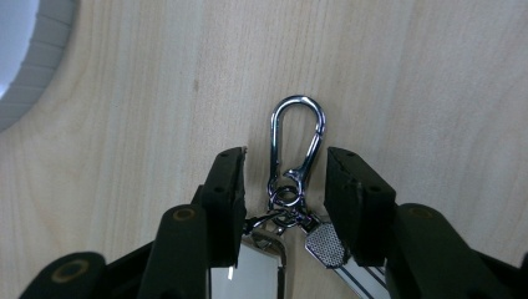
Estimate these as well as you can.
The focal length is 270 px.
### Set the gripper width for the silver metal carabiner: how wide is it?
1.9 cm.

